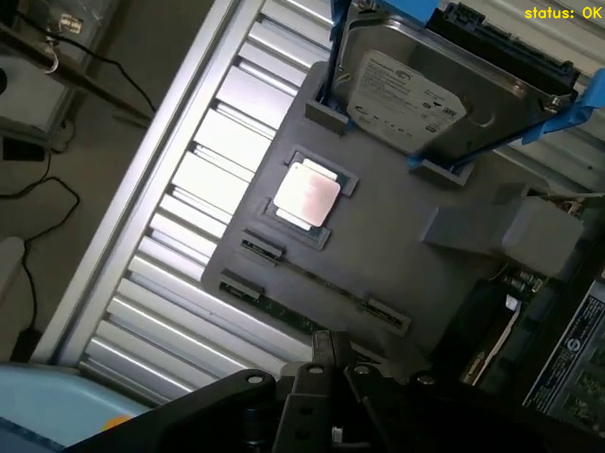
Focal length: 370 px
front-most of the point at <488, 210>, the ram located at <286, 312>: point at <488, 210>
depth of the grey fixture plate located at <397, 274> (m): 0.30
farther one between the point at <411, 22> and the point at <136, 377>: point at <136, 377>
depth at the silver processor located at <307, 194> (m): 0.28
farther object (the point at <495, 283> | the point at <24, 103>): point at <24, 103>
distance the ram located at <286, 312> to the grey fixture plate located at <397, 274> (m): 0.09
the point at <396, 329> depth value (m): 0.28
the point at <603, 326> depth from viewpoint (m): 0.29
